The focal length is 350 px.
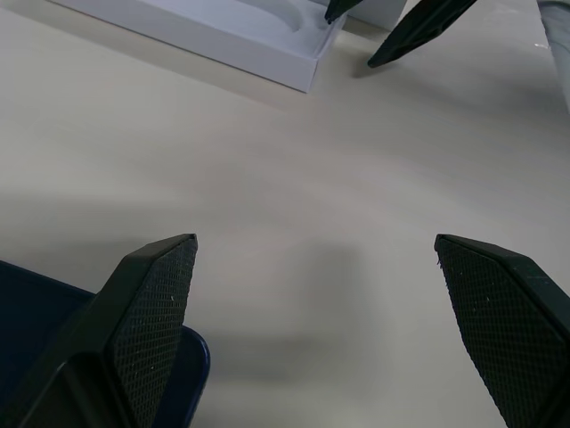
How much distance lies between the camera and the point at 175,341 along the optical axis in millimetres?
84

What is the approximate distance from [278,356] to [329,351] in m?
0.02

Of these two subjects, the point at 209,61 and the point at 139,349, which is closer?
the point at 139,349

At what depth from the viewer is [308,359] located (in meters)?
0.12

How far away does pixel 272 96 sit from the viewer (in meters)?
0.19

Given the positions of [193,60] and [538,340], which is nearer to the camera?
[538,340]

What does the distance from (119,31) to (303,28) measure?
111 millimetres

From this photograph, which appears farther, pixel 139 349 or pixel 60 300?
pixel 60 300

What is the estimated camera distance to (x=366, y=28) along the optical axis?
24.5 centimetres

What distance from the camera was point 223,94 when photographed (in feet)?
0.59

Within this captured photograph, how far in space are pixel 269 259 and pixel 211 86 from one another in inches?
4.06

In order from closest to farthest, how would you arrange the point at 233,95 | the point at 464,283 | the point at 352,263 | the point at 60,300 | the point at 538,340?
the point at 538,340
the point at 464,283
the point at 60,300
the point at 352,263
the point at 233,95

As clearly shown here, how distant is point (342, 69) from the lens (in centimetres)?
21.2

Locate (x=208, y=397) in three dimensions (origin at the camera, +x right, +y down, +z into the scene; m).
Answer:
(-0.023, 0.055, 0.104)

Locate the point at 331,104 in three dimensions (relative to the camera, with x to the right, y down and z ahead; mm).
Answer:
(25, -61, 193)

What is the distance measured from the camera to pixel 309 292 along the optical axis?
0.422 feet

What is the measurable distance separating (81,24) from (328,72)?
0.468 feet

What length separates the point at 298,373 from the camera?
113 millimetres

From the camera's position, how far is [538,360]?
0.200 feet

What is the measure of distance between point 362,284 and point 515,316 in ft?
0.22

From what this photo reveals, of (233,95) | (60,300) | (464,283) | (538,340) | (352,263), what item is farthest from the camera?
(233,95)

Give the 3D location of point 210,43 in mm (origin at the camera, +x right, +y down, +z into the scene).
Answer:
(-42, -95, 191)

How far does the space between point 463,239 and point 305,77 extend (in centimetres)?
13.6
